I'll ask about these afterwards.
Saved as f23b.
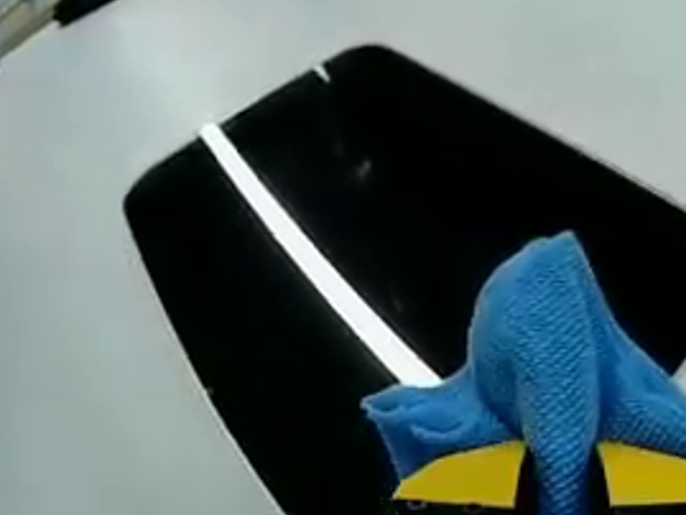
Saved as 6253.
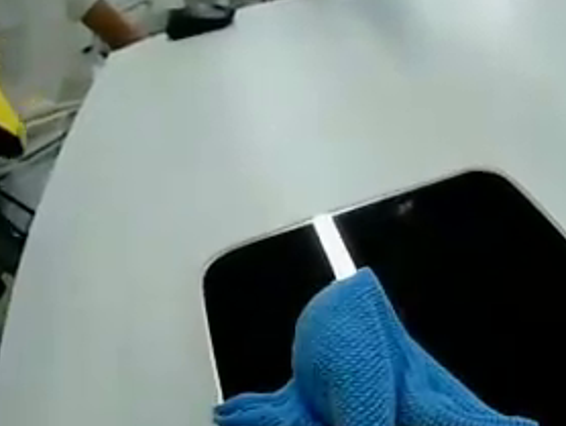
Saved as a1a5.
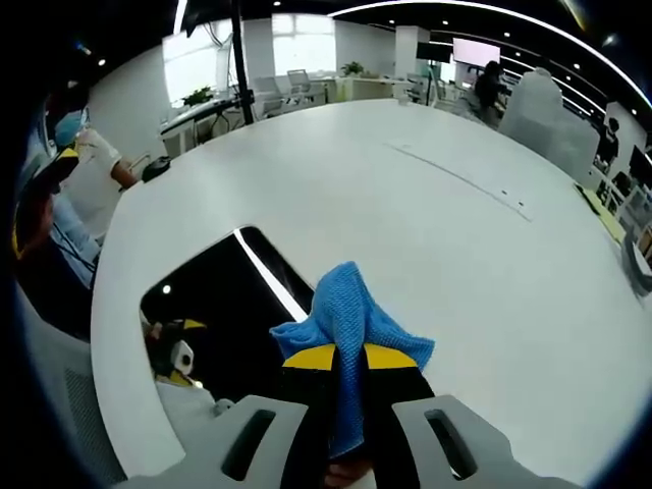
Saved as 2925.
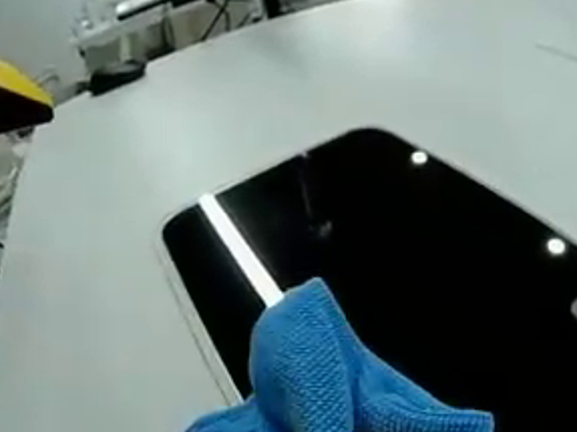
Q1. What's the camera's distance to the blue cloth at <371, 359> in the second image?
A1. Approx. 11.5cm.

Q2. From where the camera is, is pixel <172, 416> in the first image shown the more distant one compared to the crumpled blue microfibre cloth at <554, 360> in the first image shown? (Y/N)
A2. Y.

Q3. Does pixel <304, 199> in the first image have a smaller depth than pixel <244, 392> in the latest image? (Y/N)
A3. N.

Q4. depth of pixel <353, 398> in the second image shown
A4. Approx. 10.8cm.

